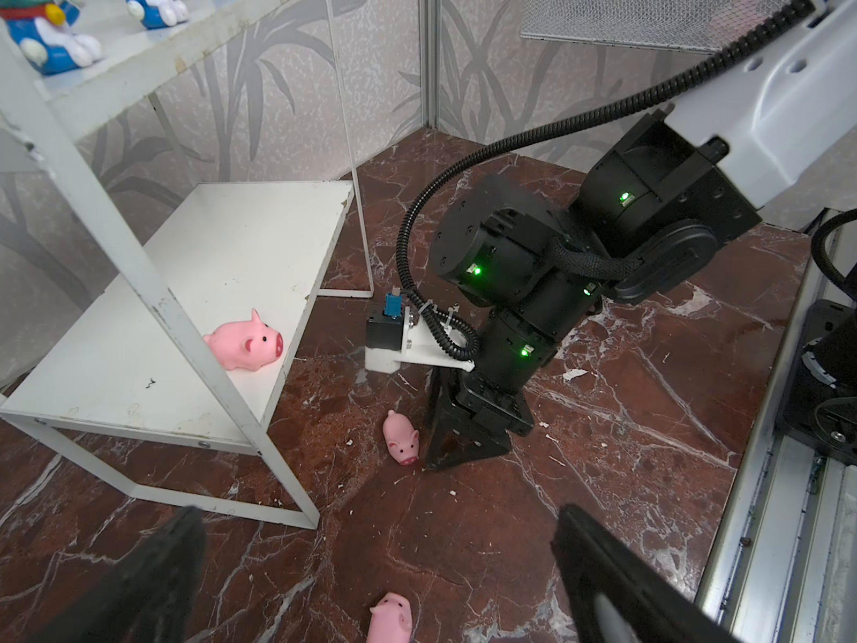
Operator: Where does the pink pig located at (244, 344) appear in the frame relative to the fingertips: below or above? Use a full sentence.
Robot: In the frame, the pink pig located at (244, 344) is above the fingertips.
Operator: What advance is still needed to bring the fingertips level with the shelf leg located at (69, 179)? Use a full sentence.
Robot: Along the gripper's pointing direction, the shelf leg located at (69, 179) lies ahead of the fingertips by 4.7 centimetres.
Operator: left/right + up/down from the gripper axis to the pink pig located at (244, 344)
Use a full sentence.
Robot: The in-plane displacement from the gripper axis to the pink pig located at (244, 344) amounts to 8.6 centimetres left and 3.1 centimetres down.
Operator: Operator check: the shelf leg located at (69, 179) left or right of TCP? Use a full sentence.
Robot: The lateral correction needed for the shelf leg located at (69, 179) is to the left.
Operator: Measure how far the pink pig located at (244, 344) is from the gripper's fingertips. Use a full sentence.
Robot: Measured from the fingertips, the pink pig located at (244, 344) is 17.0 centimetres away.
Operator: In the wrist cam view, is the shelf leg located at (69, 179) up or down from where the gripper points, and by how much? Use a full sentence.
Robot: In the wrist camera image, the vertical offset of the shelf leg located at (69, 179) from the gripper's pointing line is 7.5 centimetres up.
